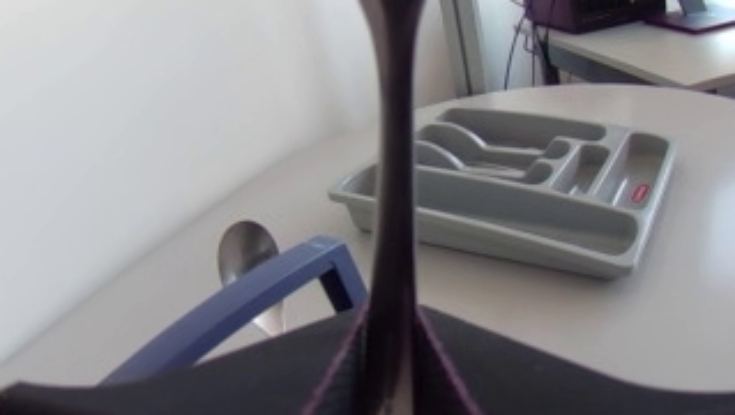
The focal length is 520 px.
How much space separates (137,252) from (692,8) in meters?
1.501

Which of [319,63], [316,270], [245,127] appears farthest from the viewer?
[319,63]

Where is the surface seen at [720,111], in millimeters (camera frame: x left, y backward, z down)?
(-566, -692, -148)

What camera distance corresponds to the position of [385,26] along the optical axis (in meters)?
0.081

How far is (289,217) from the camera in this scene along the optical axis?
2.348 feet

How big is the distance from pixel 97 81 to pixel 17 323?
347 mm

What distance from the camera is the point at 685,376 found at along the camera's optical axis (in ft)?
1.083

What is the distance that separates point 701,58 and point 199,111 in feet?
3.298

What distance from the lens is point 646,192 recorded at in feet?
1.812

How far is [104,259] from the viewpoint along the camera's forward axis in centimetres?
67.7

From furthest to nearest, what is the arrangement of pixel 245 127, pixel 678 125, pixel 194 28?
pixel 245 127, pixel 194 28, pixel 678 125

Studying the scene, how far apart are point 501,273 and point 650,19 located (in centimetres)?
114.8

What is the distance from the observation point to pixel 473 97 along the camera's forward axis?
0.983 metres

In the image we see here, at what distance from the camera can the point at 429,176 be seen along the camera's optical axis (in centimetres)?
62.0

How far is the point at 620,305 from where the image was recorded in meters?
0.420

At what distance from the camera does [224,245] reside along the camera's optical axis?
29.9cm

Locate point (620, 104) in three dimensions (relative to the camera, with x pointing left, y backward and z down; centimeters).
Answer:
(-42.7, -79.7, -17.0)

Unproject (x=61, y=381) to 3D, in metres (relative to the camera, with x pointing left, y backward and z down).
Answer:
(0.345, -0.493, 0.199)

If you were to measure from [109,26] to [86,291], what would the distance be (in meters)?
0.372

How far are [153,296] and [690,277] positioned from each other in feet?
1.976

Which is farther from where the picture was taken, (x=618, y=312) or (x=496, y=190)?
(x=496, y=190)

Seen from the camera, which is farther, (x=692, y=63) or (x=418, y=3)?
(x=692, y=63)

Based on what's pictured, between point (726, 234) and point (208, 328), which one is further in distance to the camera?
point (726, 234)
